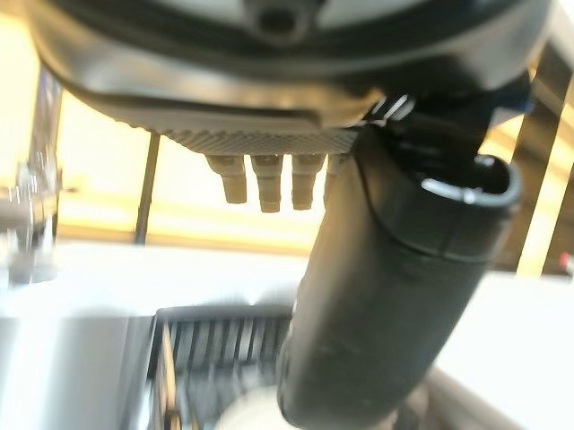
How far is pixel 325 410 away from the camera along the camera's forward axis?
0.097 meters

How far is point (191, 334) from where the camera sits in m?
0.360

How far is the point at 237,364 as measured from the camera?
13.91 inches

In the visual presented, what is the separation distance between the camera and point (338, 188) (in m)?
0.065

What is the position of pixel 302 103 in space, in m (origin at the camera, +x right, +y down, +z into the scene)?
(0.001, -0.024, 0.054)

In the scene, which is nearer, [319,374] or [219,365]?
[319,374]

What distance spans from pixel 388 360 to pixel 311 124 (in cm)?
6.4

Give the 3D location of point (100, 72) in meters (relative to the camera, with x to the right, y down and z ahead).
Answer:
(-0.034, -0.026, 0.047)

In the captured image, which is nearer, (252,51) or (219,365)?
(252,51)

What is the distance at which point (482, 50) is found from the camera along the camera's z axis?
44 millimetres

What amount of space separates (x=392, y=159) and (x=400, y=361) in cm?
5.5

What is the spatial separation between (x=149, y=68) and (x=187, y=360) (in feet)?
1.190

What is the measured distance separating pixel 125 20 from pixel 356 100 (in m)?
0.039

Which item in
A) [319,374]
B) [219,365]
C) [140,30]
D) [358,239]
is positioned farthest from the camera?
[219,365]

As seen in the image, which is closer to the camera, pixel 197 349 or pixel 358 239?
pixel 358 239

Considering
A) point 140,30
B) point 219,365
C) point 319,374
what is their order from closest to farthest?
1. point 140,30
2. point 319,374
3. point 219,365

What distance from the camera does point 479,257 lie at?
0.054 meters

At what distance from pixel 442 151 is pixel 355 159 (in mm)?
17

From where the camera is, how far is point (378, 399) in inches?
3.43

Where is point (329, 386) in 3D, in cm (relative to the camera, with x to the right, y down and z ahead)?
(1.0, 5.2, 8.8)

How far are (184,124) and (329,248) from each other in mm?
45

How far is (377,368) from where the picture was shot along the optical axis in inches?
3.05

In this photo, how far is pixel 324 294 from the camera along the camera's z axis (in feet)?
0.243
